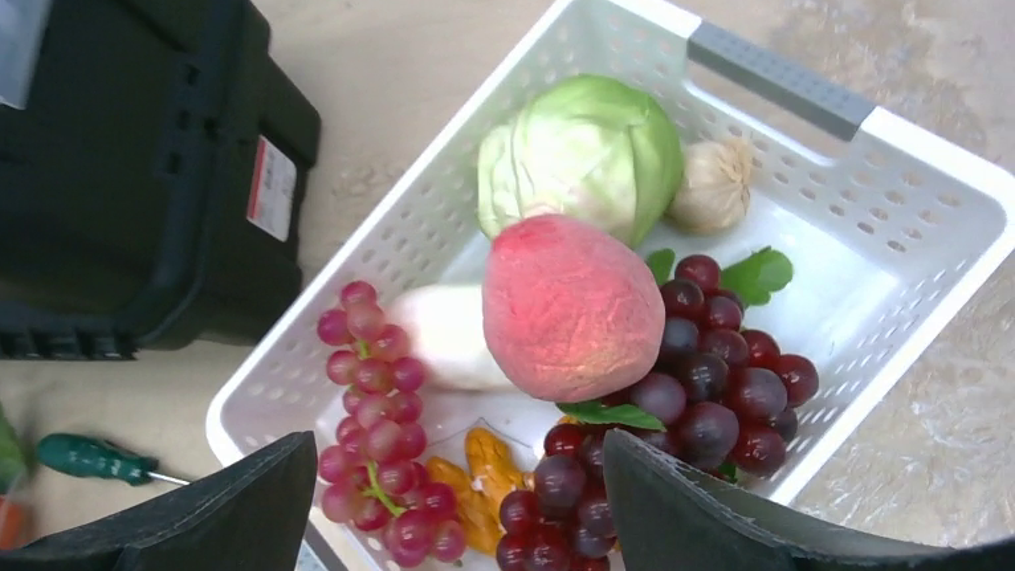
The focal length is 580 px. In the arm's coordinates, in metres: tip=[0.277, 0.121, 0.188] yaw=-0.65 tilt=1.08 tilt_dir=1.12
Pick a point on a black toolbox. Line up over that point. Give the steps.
Black toolbox: pixel (96, 216)
Going straight down, the gripper lands at: (540, 460)
Error right in the image ≈ -0.159 m
Error up in the image ≈ 0.095 m
Image right, in the arm's axes = (cos(yaw), sin(yaw)) = (cos(-0.65), sin(-0.65)) = (0.796, -0.605)
Image up, in the arm's axes = (-sin(yaw), cos(yaw)) = (0.605, 0.796)
Move = error right × image right + error up × image up = -0.159 × (0.796, -0.605) + 0.095 × (0.605, 0.796) = (-0.069, 0.172) m
Goal = tip + move = (0.277, 0.121) + (-0.069, 0.172) = (0.208, 0.293) m
Length of the move = √((-0.069)² + 0.172²) = 0.185 m
Lined up before the move (within 0.02 m)? 0.185 ≥ 0.02, so no
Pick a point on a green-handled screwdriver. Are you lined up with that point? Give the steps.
Green-handled screwdriver: pixel (76, 455)
Going straight down, the gripper lands at: (540, 460)
Error right in the image ≈ -0.319 m
Error up in the image ≈ 0.010 m
Image right, in the arm's axes = (cos(yaw), sin(yaw)) = (cos(-0.65), sin(-0.65)) = (0.796, -0.605)
Image up, in the arm's axes = (-sin(yaw), cos(yaw)) = (0.605, 0.796)
Move = error right × image right + error up × image up = -0.319 × (0.796, -0.605) + 0.010 × (0.605, 0.796) = (-0.248, 0.201) m
Goal = tip + move = (0.277, 0.121) + (-0.248, 0.201) = (0.029, 0.322) m
Length of the move = √((-0.248)² + 0.201²) = 0.319 m
Lined up (within 0.02 m)? 0.319 ≥ 0.02, so no
